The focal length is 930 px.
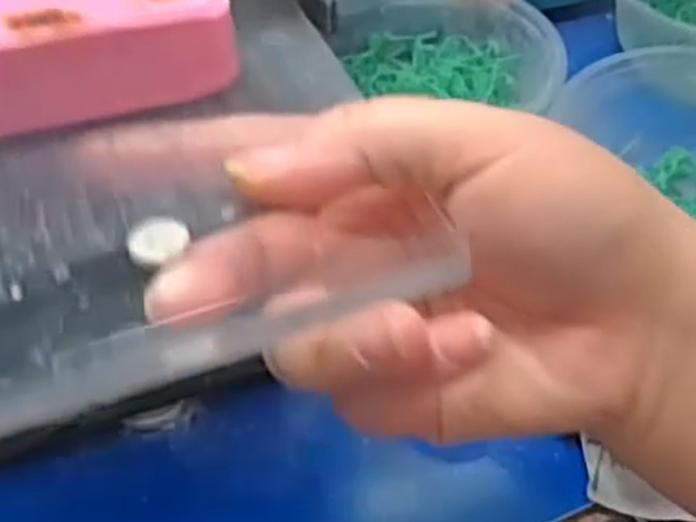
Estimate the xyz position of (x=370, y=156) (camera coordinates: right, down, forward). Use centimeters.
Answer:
(0.5, -2.2, 19.2)

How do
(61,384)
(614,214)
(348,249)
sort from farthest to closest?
(348,249) > (614,214) > (61,384)

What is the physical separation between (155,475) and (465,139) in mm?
205

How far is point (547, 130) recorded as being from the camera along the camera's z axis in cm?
19.4

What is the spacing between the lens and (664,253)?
0.20 meters

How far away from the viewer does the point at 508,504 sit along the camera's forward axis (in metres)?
0.32

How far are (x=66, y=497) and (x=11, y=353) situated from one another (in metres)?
0.18

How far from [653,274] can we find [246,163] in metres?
0.09

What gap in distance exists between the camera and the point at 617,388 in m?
0.20

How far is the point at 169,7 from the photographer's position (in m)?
0.21

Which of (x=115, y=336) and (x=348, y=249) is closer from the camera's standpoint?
(x=115, y=336)

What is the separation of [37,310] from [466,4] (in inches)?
12.94

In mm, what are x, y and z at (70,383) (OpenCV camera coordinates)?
(-46, 21, 170)

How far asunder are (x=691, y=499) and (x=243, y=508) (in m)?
0.17

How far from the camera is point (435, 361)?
182 millimetres

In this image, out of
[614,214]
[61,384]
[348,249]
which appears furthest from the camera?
[348,249]

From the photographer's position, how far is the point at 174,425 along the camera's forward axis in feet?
1.17

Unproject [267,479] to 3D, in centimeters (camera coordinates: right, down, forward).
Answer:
(-2.6, 7.6, 33.9)

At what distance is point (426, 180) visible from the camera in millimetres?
192

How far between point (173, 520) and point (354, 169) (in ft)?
0.61

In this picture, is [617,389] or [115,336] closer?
[115,336]

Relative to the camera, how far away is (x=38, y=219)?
20.6cm
